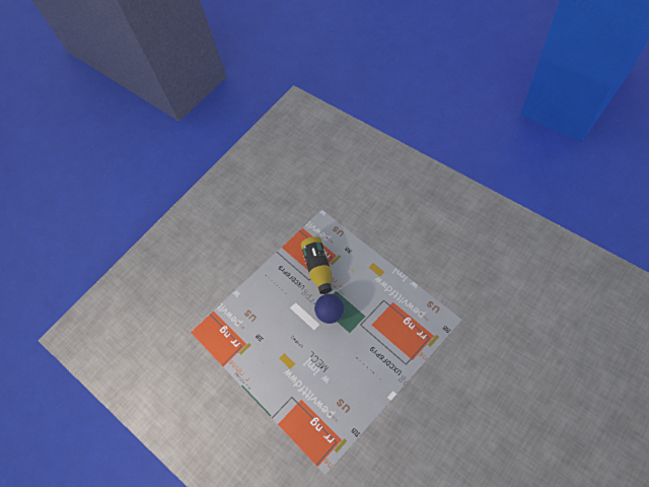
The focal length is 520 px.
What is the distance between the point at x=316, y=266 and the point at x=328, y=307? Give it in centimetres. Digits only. 11
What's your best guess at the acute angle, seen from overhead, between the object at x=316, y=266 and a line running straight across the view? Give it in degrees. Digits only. 74
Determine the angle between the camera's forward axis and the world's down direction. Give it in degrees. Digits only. 28
